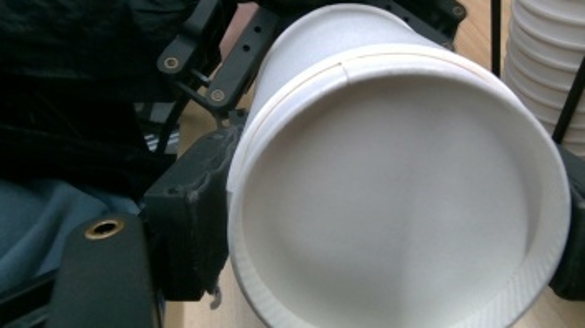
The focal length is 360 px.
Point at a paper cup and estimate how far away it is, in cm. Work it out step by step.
Pixel: (385, 237)
Edge pixels: (232, 166), (562, 166)
Size in the image = 562 - 232 = 330 px
True size ≈ 6.1 cm
Depth = focal length × true size / size in the image = 360 × 6.1 / 330 = 6.7 cm
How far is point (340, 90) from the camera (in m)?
0.063
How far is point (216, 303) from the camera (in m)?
0.243
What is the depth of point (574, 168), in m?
0.078
